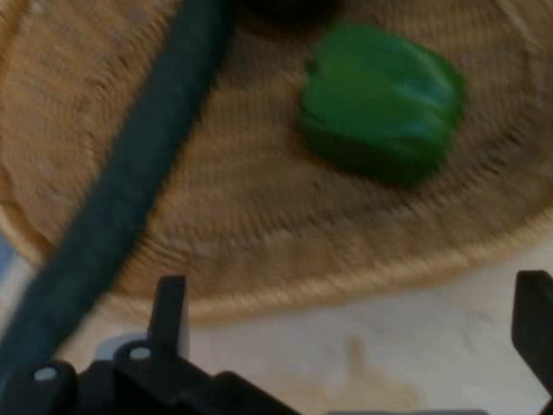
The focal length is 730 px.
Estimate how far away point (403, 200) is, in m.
0.405
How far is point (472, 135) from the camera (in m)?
0.407
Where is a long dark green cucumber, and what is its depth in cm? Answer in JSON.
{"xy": [103, 233], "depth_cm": 38.3}
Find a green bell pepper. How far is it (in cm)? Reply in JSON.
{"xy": [381, 115], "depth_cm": 36.8}
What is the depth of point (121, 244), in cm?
38.7
